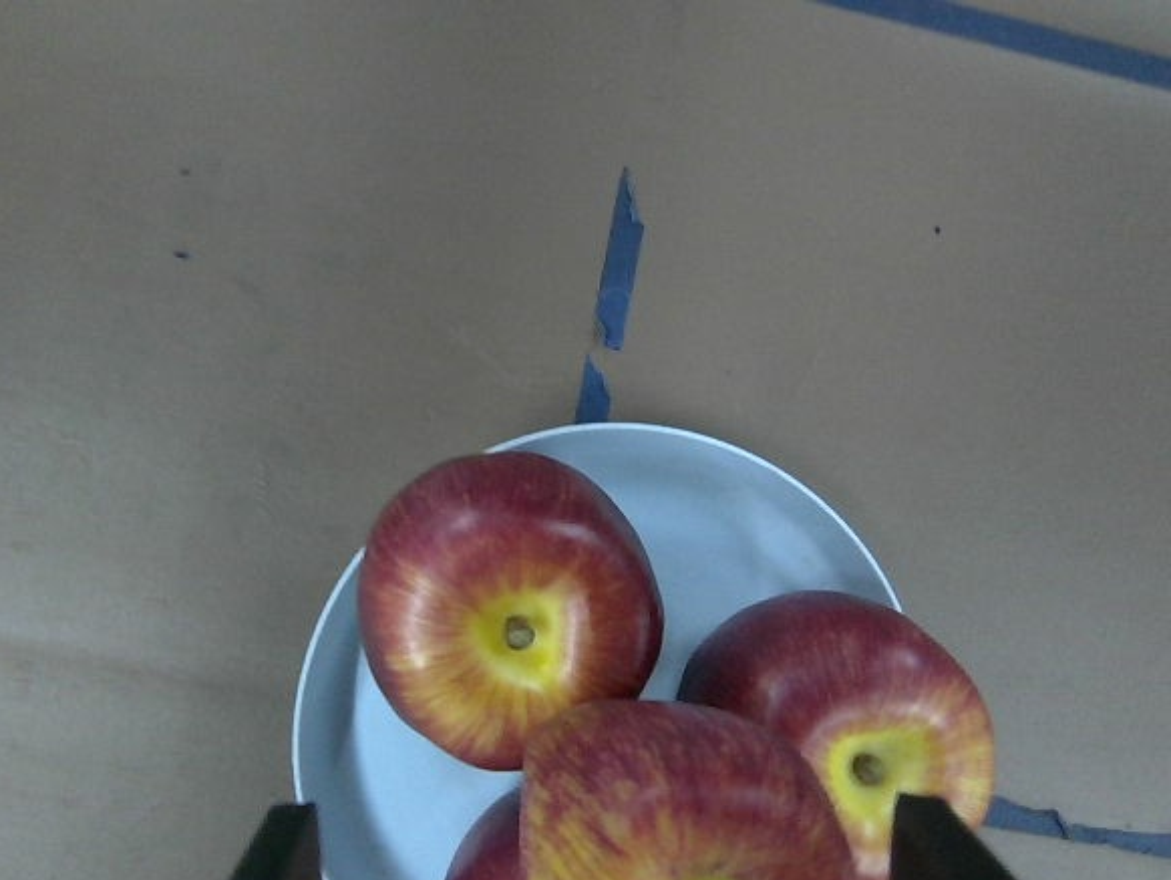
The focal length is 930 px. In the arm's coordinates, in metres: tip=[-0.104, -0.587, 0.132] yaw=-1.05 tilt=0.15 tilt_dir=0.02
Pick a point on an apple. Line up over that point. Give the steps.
Apple: pixel (508, 584)
Where the gripper would land: (601, 822)
Gap right in the image: about -0.013 m
Gap up in the image: about 0.037 m
Image right, in the arm's axes = (cos(yaw), sin(yaw)) = (cos(-1.05), sin(-1.05)) = (0.498, -0.867)
Image up, in the arm's axes = (-sin(yaw), cos(yaw)) = (0.867, 0.498)
Move = gap right * image right + gap up * image up = -0.013 * (0.498, -0.867) + 0.037 * (0.867, 0.498) = (0.026, 0.030) m
New position = tip + move = (-0.104, -0.587) + (0.026, 0.030) = (-0.078, -0.557) m
Distance to move = sqrt(0.026^2 + 0.030^2) = 0.040 m
Lined up to begin with (within 0.02 m)? 0.040 >= 0.02, so no
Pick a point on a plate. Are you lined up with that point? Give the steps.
Plate: pixel (735, 532)
Where the gripper would land: (601, 822)
Gap right in the image: about 0.056 m
Gap up in the image: about 0.046 m
Image right, in the arm's axes = (cos(yaw), sin(yaw)) = (cos(-1.05), sin(-1.05)) = (0.498, -0.867)
Image up, in the arm's axes = (-sin(yaw), cos(yaw)) = (0.867, 0.498)
Move = gap right * image right + gap up * image up = 0.056 * (0.498, -0.867) + 0.046 * (0.867, 0.498) = (0.068, -0.026) m
New position = tip + move = (-0.104, -0.587) + (0.068, -0.026) = (-0.036, -0.613) m
Distance to move = sqrt(0.068^2 + (-0.026)^2) = 0.073 m
Lined up (within 0.02 m)? 0.073 >= 0.02, so no
